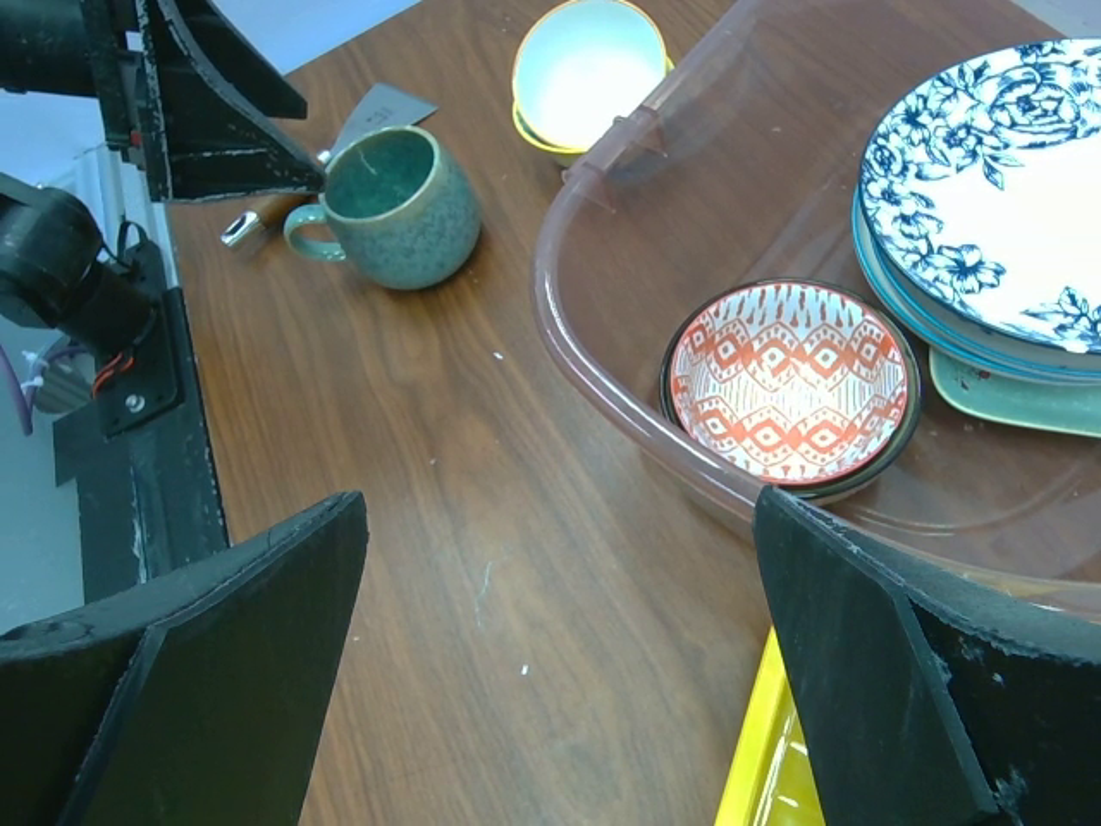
camera-nearest of the glazed teal mug and the small red patterned bowl: small red patterned bowl
straight-line distance the small red patterned bowl at (785, 374) to the glazed teal mug at (381, 179) (centimetres): 33.8
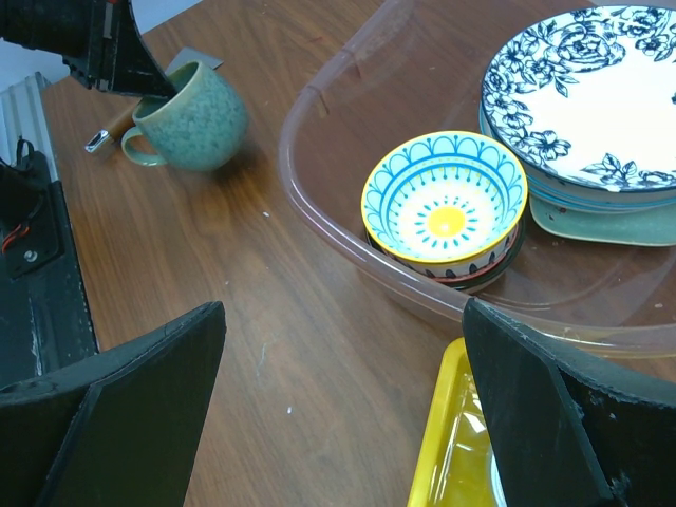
camera-nearest of the yellow-rimmed bowl and the mug: yellow-rimmed bowl
straight-line distance the yellow-rimmed bowl at (445, 198) to the mug at (195, 131) (centimetres): 25.9
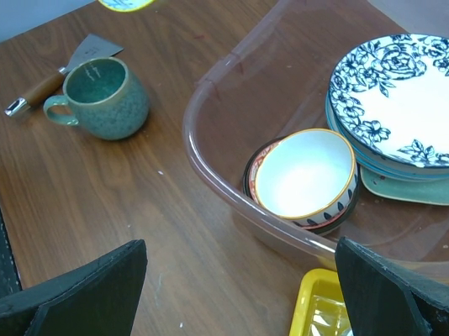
camera-nearest of the yellow-rimmed bowl at (306, 180) and the mug: yellow-rimmed bowl
straight-line distance the yellow-rimmed bowl at (306, 180) to the mug at (113, 119) (centimetres): 27.6
